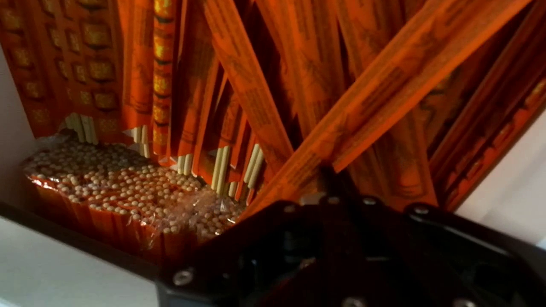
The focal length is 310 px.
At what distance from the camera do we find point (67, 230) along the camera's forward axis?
21.3cm

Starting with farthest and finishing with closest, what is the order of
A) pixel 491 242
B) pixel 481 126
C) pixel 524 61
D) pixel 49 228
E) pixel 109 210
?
pixel 109 210 → pixel 49 228 → pixel 481 126 → pixel 524 61 → pixel 491 242

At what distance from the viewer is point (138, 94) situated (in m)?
0.225

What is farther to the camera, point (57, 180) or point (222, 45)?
point (57, 180)

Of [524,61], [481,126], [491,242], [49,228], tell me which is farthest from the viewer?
[49,228]

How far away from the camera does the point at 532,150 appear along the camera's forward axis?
0.144m

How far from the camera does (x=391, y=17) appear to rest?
13.3cm

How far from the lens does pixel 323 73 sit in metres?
0.155

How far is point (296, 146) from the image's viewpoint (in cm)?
19.6

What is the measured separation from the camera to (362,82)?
0.448ft

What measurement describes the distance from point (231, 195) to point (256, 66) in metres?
0.123

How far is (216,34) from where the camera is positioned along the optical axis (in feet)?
0.554

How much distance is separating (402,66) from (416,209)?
57mm

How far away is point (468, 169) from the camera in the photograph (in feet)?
0.571

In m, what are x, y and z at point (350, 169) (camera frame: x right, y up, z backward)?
(0.044, -0.008, -0.182)

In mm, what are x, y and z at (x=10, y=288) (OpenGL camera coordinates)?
(-143, -72, -169)

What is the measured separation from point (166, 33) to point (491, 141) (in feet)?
0.593

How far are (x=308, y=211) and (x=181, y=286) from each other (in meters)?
0.061

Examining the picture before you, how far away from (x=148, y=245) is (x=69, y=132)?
135mm

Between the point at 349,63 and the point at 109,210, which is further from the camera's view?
the point at 109,210

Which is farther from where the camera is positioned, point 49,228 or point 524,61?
point 49,228

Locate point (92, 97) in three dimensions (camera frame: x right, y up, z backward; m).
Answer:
(-0.145, 0.046, -0.249)

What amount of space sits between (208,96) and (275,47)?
5.9 cm
